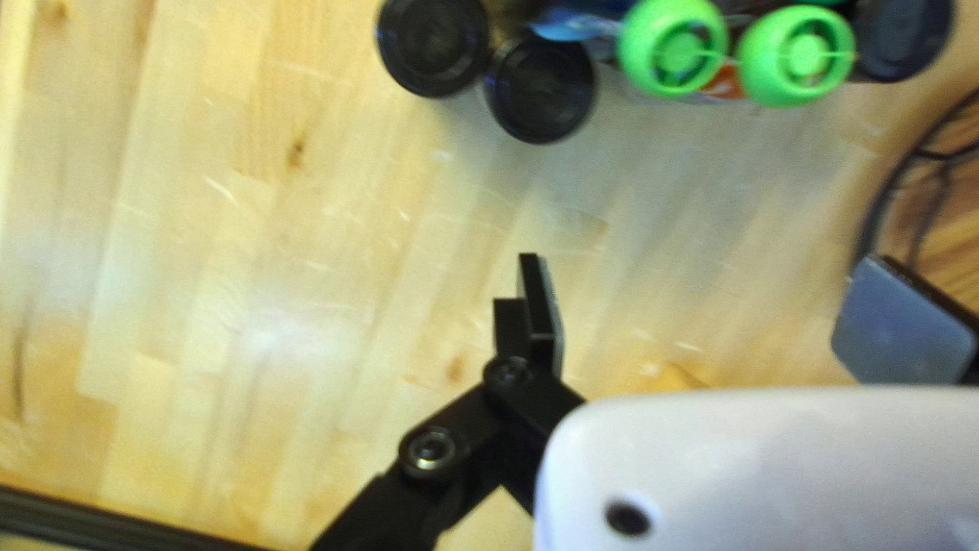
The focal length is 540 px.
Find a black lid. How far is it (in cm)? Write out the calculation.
Location: (433, 31)
Edges: (379, 48), (488, 48)
Size in pixels = 488 − 379 = 109 px
True size ≈ 4.1 cm
Distance from the camera = focal length × true size / size in pixels = 540 × 4.1 / 109 = 20.3 cm
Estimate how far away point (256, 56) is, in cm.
30.1
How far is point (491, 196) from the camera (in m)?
0.34
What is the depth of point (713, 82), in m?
0.21
